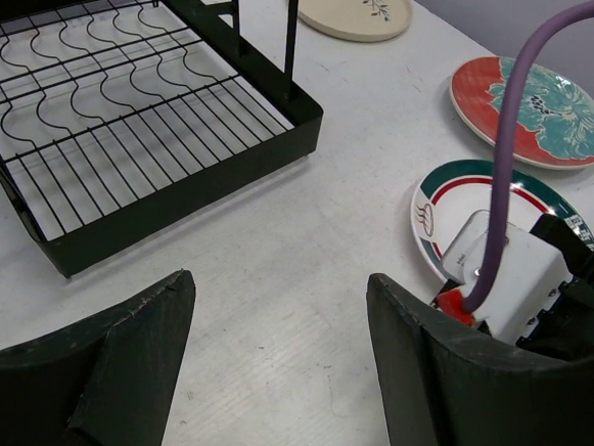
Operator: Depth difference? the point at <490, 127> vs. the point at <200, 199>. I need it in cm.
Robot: ~15.0 centimetres
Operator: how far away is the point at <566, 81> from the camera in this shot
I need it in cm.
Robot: ~57.8 centimetres
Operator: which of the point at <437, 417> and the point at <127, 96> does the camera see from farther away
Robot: the point at <127, 96>
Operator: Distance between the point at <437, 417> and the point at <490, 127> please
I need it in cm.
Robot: ~52.4 centimetres
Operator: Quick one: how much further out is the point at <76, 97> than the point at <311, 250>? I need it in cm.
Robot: ~5.9 centimetres
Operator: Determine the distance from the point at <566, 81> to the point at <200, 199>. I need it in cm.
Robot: ~54.9 centimetres
